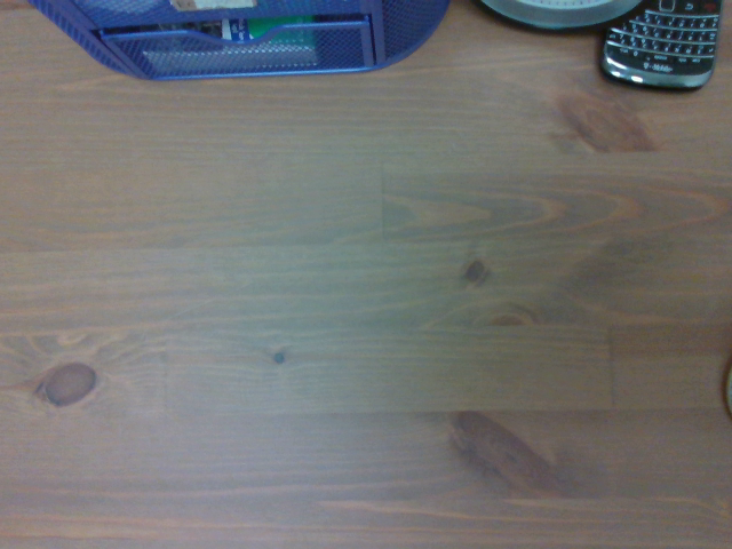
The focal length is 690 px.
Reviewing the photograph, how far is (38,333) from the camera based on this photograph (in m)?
0.371

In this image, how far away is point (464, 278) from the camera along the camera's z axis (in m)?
0.363

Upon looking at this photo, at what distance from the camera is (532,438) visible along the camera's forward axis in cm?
35.8

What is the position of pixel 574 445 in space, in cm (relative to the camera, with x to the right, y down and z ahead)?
(10.6, 9.1, 35.7)

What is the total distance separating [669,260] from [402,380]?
0.151 metres

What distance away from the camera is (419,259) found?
1.197 ft

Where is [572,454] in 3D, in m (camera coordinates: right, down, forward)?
(0.105, 0.095, 0.356)

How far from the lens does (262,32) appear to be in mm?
332

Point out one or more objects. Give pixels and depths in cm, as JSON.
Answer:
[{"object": "phone", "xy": [660, 45], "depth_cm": 35.7}]

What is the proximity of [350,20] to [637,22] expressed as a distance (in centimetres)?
15.0

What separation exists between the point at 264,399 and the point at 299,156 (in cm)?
13.1

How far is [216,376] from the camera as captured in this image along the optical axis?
0.366 metres

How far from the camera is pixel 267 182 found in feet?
1.220

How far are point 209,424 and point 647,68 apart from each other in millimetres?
291

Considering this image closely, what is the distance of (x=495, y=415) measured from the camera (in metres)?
0.359
